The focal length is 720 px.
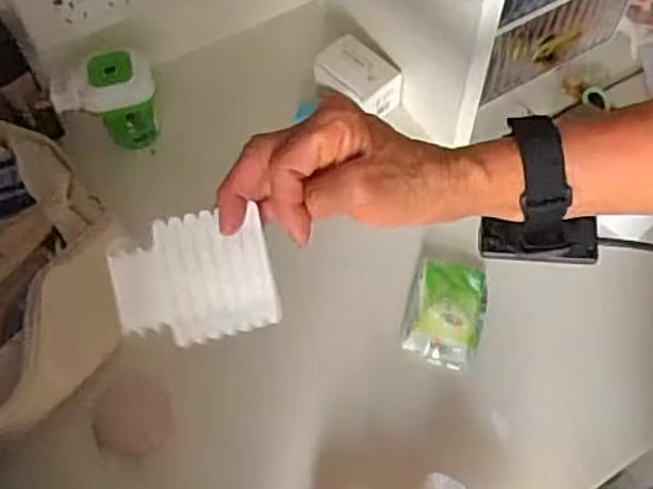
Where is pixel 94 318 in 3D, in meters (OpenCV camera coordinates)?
(-0.159, 0.050, 0.513)

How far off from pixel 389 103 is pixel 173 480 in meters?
0.346

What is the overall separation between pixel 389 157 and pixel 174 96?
35.8cm

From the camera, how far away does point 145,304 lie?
15.06 inches

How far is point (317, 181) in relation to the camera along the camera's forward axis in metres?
0.371

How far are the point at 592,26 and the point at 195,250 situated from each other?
483 mm

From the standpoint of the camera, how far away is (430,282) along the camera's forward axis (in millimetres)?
543

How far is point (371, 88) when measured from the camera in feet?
1.976

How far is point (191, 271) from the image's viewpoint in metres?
0.390

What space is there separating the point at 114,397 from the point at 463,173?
0.322m

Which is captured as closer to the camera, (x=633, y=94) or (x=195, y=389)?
(x=195, y=389)

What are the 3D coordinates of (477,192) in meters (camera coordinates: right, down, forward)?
(0.081, -0.028, 0.385)

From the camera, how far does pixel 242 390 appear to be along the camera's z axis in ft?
1.924

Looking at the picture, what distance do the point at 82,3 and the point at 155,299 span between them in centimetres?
29.8

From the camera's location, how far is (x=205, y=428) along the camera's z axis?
568 mm

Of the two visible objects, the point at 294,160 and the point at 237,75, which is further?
the point at 237,75

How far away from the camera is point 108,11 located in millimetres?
580

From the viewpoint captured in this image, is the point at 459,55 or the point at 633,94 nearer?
the point at 459,55

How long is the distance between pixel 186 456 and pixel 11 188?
25.3 centimetres

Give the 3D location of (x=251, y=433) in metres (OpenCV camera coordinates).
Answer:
(-0.058, 0.146, 0.578)

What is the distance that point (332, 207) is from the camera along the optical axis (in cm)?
37.2

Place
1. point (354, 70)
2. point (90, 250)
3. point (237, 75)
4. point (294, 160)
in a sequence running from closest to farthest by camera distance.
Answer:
point (294, 160) → point (90, 250) → point (354, 70) → point (237, 75)

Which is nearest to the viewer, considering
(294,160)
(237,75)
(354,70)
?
(294,160)
